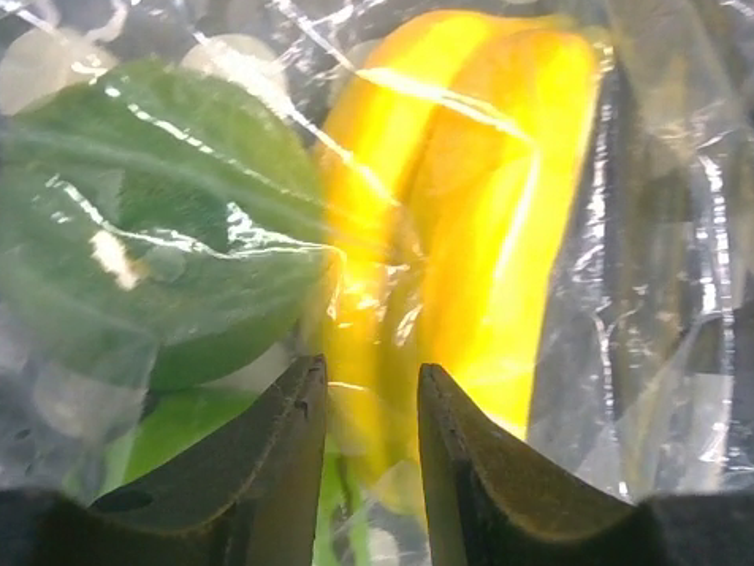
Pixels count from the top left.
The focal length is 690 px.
Which side edge of the image, left or right, would the green fruit at pixel <156, 214> reach if pushed sideways along the longest route out? Return JSON. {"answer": "right"}
Would the NumPy slice img[:, img.shape[1] // 2:] include the green fruit at pixel <156, 214>? Return JSON. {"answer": "no"}
